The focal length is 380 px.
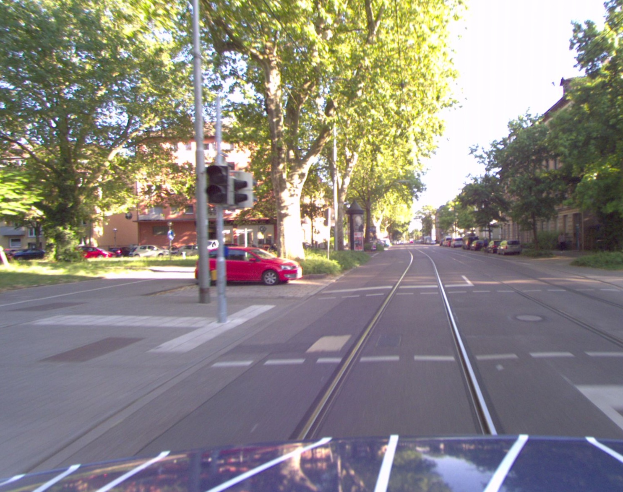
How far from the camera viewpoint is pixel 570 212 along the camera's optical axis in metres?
32.7

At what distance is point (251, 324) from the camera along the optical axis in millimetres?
8734

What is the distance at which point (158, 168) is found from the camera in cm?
3569

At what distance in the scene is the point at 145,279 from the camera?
18993 millimetres

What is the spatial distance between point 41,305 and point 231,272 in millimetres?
5153

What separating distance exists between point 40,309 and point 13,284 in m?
6.40

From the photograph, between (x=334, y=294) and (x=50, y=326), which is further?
(x=334, y=294)

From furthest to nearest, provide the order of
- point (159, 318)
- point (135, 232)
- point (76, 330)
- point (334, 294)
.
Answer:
1. point (135, 232)
2. point (334, 294)
3. point (159, 318)
4. point (76, 330)

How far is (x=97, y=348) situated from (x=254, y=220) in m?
43.8

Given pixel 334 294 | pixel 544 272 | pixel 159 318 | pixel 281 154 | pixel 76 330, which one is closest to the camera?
pixel 76 330

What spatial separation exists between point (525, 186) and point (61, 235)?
36442 mm

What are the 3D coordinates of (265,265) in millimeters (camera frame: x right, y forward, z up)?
(-1505, 14688, -719)

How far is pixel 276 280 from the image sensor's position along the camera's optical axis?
14556mm

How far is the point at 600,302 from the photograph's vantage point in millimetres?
7761

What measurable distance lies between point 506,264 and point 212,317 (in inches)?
673

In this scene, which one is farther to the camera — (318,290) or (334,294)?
(318,290)

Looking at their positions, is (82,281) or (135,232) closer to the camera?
(82,281)

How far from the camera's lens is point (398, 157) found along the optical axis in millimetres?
28393

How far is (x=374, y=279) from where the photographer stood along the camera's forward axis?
16068 mm

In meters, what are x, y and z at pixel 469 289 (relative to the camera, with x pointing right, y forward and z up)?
(4.91, 11.06, -1.36)

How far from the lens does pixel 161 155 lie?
37.4m

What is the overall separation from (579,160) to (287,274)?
15.5 metres

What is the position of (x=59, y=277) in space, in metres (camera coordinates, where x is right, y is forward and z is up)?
(-10.26, 19.00, -1.30)
